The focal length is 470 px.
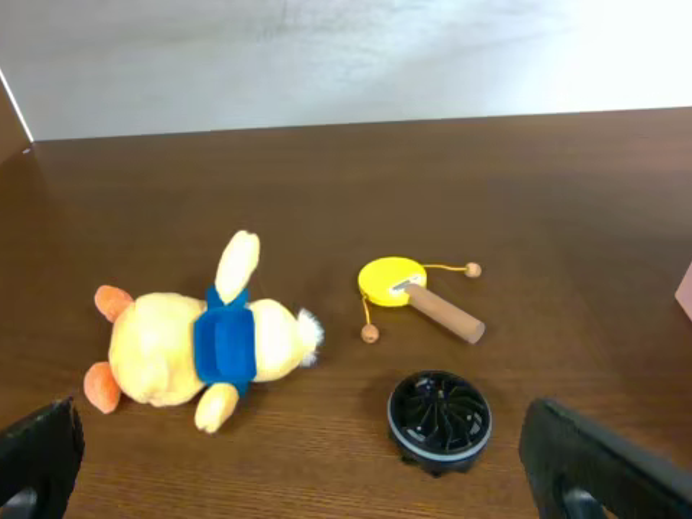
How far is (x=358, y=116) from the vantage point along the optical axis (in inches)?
24.09

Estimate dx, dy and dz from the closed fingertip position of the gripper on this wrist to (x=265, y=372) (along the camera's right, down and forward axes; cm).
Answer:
(-3.8, 3.2, 17.5)

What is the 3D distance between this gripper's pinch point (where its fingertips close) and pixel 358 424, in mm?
184

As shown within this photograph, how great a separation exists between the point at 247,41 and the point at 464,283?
41.0 centimetres

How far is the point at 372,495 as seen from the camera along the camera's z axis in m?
0.24

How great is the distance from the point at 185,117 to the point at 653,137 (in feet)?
1.84

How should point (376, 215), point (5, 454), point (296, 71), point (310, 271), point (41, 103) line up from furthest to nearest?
point (41, 103) → point (296, 71) → point (376, 215) → point (310, 271) → point (5, 454)

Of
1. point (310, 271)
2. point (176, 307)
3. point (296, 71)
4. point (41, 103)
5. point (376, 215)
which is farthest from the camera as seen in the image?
point (41, 103)

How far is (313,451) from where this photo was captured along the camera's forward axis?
0.839 feet

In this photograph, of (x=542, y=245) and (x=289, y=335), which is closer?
(x=289, y=335)

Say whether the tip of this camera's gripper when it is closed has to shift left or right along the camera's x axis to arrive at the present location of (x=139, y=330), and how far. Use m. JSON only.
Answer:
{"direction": "left", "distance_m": 0.105}

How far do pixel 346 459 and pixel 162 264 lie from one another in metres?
0.24

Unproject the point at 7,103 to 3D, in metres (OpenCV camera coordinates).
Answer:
(-0.485, -0.225, 0.626)

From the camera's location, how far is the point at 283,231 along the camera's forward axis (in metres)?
0.43

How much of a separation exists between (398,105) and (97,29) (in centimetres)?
39.7

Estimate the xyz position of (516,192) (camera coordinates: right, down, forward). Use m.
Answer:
(0.159, -0.063, 0.453)

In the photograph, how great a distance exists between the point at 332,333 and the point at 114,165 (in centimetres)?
42.1

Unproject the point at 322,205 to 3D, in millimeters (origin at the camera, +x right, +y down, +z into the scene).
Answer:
(-24, -53, 461)

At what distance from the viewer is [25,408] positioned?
286 millimetres

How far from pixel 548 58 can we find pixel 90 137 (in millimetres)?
622

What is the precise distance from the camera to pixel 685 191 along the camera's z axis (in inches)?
17.10

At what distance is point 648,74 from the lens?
0.55m

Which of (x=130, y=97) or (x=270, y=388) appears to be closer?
(x=270, y=388)

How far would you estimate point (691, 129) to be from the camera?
52.6 centimetres

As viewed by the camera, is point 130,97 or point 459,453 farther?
point 130,97

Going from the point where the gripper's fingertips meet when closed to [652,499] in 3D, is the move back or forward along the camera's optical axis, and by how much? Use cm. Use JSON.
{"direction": "back", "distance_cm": 2.9}

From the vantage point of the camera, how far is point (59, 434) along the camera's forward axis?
83 mm
